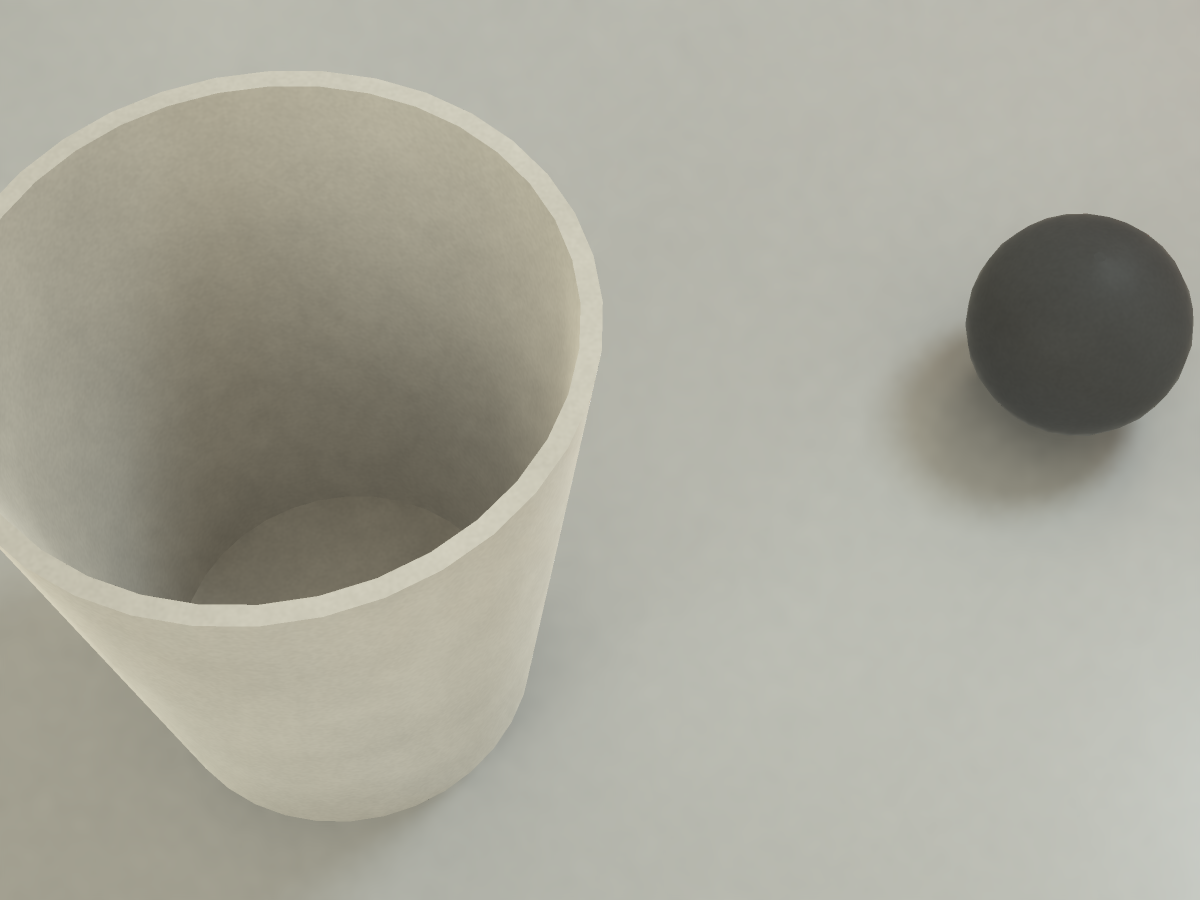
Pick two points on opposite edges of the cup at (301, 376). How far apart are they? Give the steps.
Real size ~ 12.1 cm
Edge pixels: (301, 71), (301, 817)
Apparent size = 817 - 71 = 746 px
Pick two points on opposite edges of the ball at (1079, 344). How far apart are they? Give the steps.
Real size ~ 3.9 cm
Edge pixels: (1079, 214), (1079, 435)
Apparent size = 435 - 214 = 221 px
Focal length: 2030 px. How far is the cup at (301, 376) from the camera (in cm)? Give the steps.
Depth = focal length * real size / apparent size = 2030 * 12.1 / 746 = 32.9 cm
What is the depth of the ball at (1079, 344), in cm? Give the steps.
Depth = focal length * real size / apparent size = 2030 * 3.9 / 221 = 35.8 cm
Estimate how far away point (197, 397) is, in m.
0.334
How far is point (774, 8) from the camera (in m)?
0.434
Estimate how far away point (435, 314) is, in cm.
32.3
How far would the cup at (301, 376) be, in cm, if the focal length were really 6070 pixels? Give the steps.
Depth = focal length * real size / apparent size = 6070 * 12.1 / 746 = 98.5 cm
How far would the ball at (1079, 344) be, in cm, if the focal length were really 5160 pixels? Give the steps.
Depth = focal length * real size / apparent size = 5160 * 3.9 / 221 = 91.1 cm
